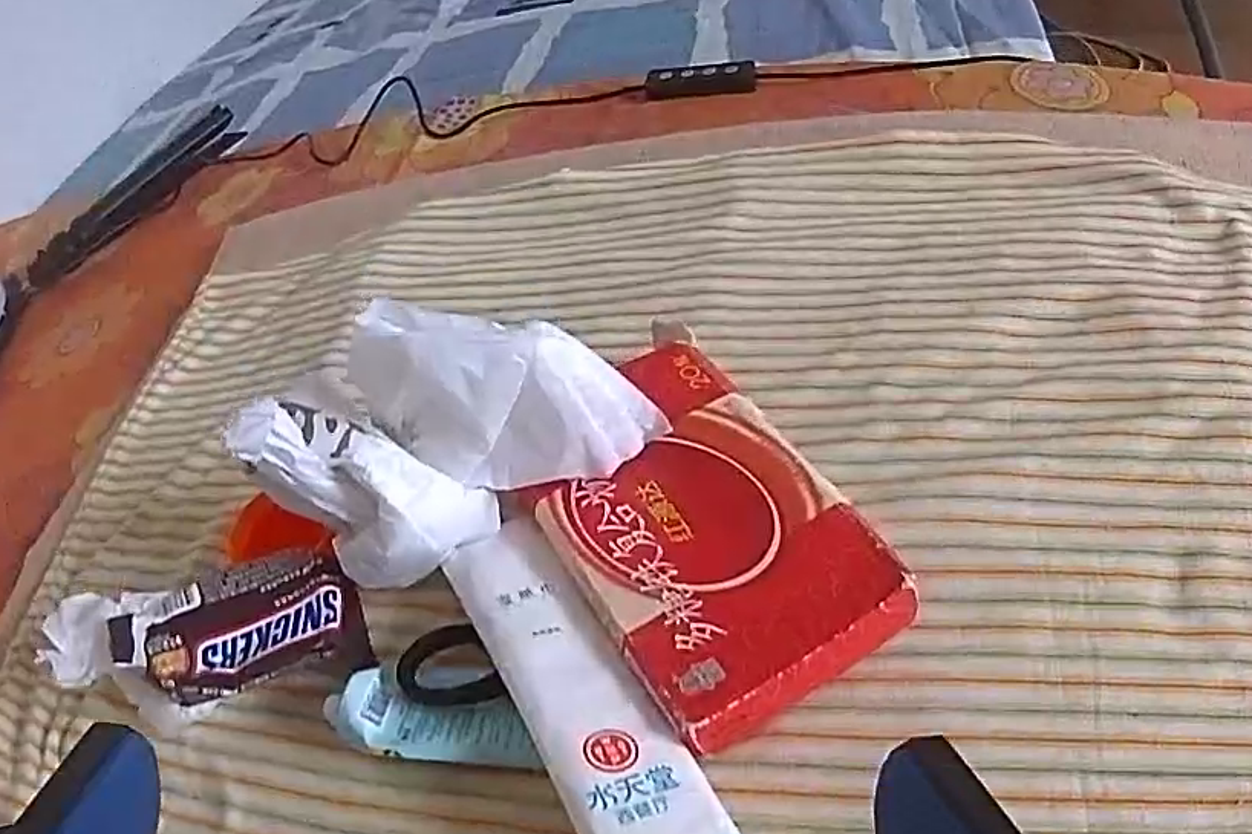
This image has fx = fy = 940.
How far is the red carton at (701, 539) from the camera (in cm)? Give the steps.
Physical span ≈ 7.8 cm
Opposite edges: (599, 612), (809, 464)
Span in pixels = √((809 − 599)² + (612 − 464)²) = 257 px
Depth = focal length × physical span ÷ span in pixels = 940 × 7.8 ÷ 257 = 28.5 cm
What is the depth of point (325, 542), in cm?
31.6
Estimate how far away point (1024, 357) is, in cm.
29.9
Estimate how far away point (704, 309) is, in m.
0.365
